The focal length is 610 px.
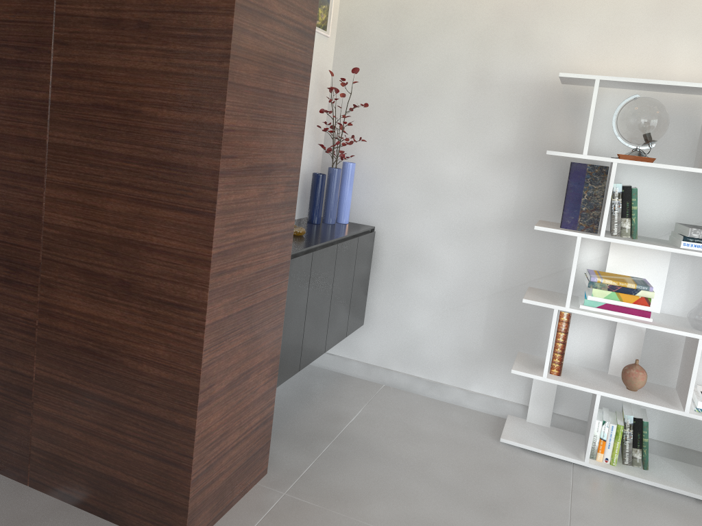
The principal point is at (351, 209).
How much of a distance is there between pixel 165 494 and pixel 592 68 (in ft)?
8.69

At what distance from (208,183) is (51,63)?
0.74m

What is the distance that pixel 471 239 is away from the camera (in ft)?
10.8

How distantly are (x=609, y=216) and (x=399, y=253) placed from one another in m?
1.12

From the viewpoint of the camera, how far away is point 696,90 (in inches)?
106

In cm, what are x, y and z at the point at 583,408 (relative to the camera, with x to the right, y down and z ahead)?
(121, 104, 315)

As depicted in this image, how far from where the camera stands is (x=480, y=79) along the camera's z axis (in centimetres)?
321

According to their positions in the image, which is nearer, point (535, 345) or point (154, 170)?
point (154, 170)

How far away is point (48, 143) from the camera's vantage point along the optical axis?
208 centimetres

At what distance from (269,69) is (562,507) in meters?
2.12

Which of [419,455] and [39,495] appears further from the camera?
[419,455]

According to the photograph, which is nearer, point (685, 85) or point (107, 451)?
point (107, 451)

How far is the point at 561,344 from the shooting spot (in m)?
2.93

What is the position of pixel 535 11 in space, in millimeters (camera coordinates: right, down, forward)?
(938, -1005, 3085)

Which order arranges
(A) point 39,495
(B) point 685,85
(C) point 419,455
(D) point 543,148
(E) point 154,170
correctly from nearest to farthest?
1. (E) point 154,170
2. (A) point 39,495
3. (B) point 685,85
4. (C) point 419,455
5. (D) point 543,148

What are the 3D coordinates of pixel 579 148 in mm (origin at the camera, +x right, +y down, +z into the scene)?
(1154, -303, 3056)

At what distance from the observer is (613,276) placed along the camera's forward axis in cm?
291

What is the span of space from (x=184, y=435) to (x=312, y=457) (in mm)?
881

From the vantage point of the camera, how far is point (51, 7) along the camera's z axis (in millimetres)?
2026

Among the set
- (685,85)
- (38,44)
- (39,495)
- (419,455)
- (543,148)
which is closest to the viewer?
(38,44)

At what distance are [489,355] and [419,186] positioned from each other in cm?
100

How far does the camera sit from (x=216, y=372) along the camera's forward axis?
6.58 feet

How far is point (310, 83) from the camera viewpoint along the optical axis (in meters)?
3.29
